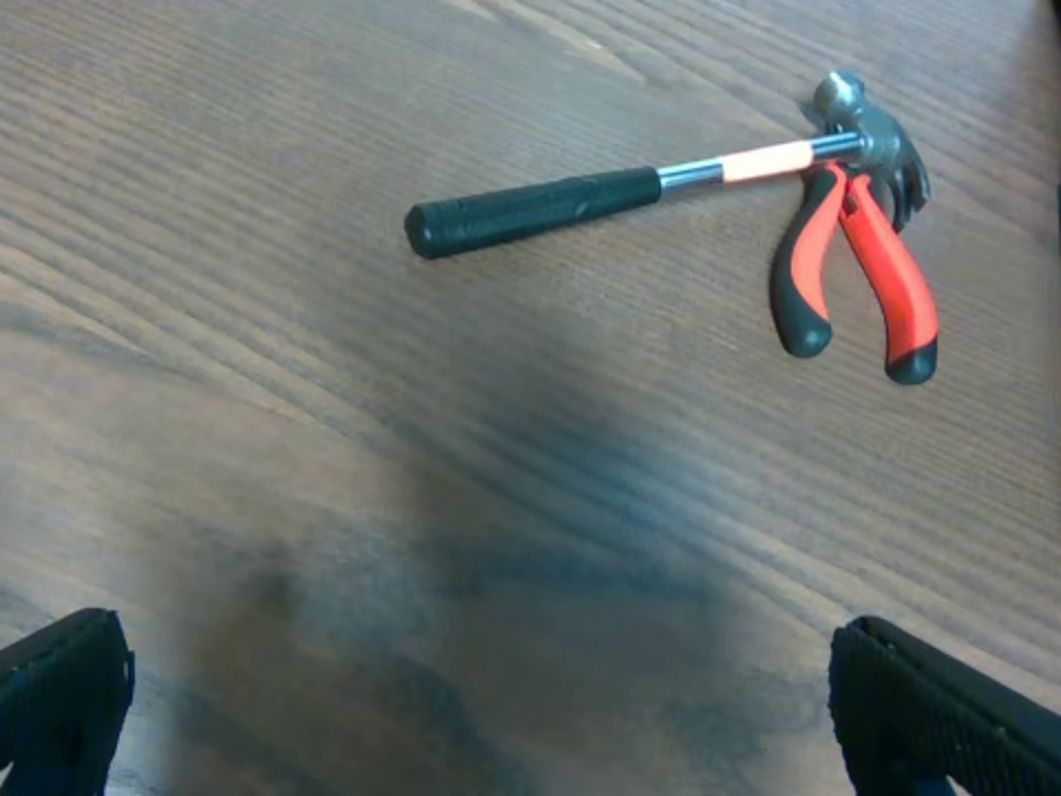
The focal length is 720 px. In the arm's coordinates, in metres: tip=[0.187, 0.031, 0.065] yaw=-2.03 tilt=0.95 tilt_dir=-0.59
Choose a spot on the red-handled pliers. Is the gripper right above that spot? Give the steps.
Red-handled pliers: at (838, 191)
Going straight down, the gripper lands at: (418, 703)
Gap right in the picture ≈ 0.135 m
Gap up in the picture ≈ 0.163 m
Picture right, in the arm's axes = (cos(yaw), sin(yaw)) = (cos(-2.03), sin(-2.03)) = (-0.443, -0.896)
Picture up, in the arm's axes = (-sin(yaw), cos(yaw)) = (0.896, -0.443)
Move = gap right × picture right + gap up × picture up = 0.135 × (-0.443, -0.896) + 0.163 × (0.896, -0.443) = (0.086, -0.193) m
Target = tip + move = (0.187, 0.031) + (0.086, -0.193) = (0.273, -0.162) m
Length of the move = √(0.086² + (-0.193)²) = 0.211 m
Lined up (within 0.02 m)? 0.211 ≥ 0.02, so no
